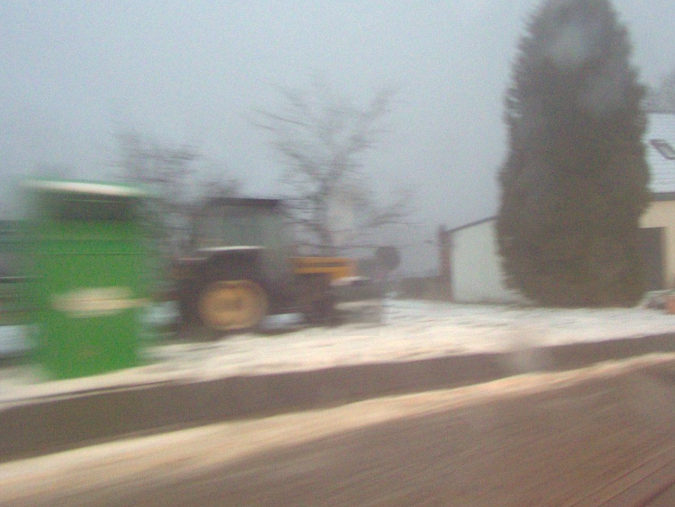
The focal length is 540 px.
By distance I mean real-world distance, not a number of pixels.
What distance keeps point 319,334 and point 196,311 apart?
6.38ft

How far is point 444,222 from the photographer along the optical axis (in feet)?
76.6

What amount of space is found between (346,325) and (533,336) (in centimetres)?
316

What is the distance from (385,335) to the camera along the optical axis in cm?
787

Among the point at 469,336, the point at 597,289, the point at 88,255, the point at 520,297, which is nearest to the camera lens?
the point at 88,255

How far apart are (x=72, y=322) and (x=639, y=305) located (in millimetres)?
12879

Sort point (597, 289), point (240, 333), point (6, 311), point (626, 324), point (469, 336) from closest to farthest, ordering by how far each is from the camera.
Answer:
point (6, 311) → point (469, 336) → point (240, 333) → point (626, 324) → point (597, 289)

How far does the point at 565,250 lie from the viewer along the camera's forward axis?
13.8 meters

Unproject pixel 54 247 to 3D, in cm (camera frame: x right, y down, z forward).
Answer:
(-286, -6, 567)

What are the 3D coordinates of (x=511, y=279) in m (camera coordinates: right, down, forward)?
(5.20, 0.76, 15.77)

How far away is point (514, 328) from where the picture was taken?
8.66 meters

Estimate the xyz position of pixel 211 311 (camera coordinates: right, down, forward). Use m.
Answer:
(-1.95, 0.87, 8.52)

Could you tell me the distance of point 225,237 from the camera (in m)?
8.95

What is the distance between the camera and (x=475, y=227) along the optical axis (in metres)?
21.2

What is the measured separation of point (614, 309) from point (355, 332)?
23.9 feet

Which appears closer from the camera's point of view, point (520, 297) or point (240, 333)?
point (240, 333)

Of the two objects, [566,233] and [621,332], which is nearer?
[621,332]

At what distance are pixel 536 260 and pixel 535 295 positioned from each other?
1.02 m

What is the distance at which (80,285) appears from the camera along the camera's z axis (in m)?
5.78

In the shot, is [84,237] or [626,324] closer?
[84,237]

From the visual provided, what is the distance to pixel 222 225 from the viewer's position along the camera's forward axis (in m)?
9.03

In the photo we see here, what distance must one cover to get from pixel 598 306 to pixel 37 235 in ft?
40.0

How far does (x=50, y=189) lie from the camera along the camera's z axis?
18.7ft
